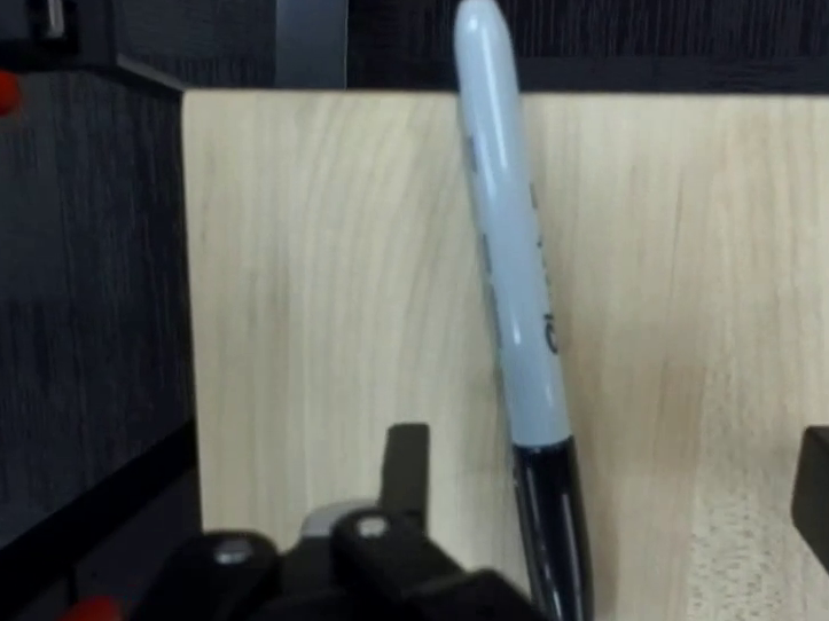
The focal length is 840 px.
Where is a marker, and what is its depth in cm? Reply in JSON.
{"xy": [500, 188], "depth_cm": 16.3}
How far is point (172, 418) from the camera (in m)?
1.110
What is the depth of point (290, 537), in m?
0.194
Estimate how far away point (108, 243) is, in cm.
107.5
